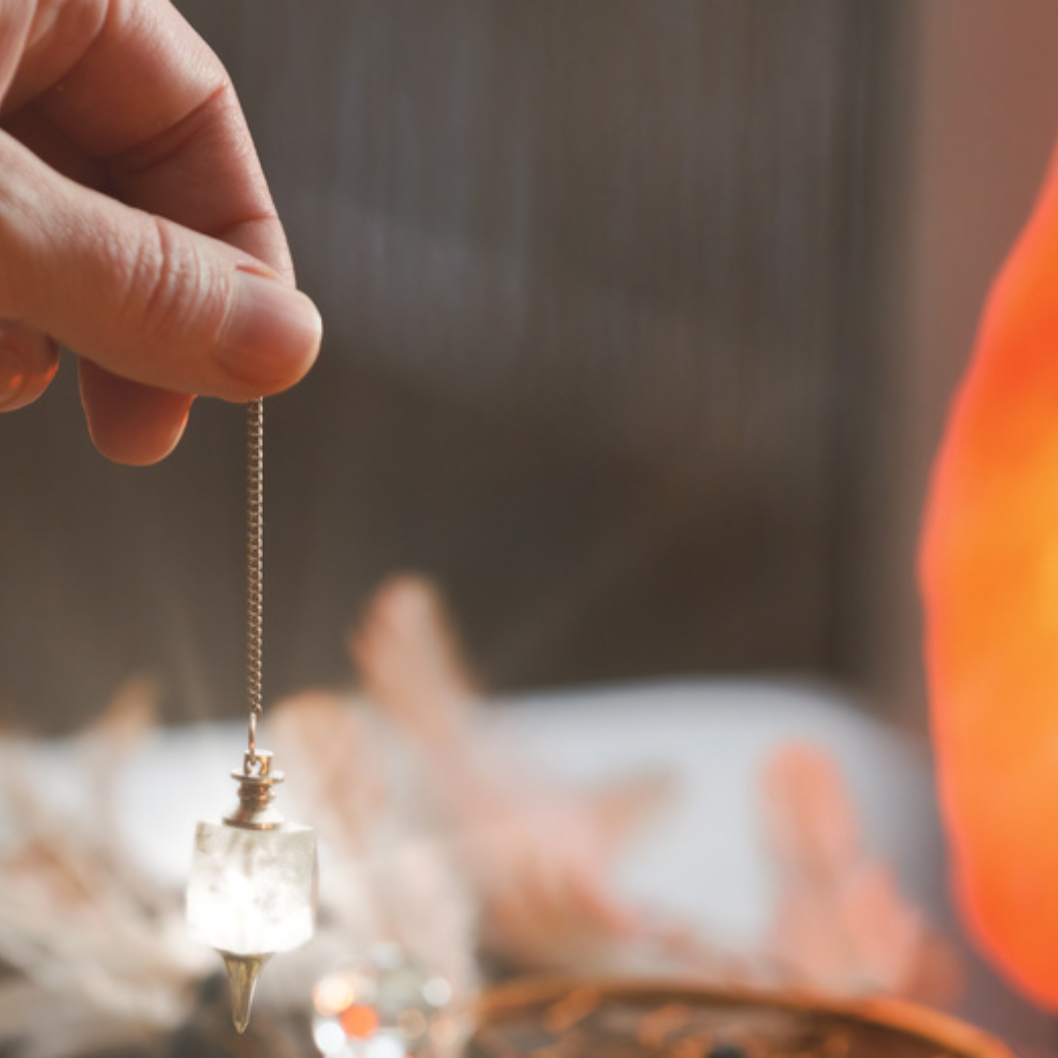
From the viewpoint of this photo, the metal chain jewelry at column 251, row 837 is 491mm away.
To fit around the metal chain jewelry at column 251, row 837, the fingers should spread 12mm.
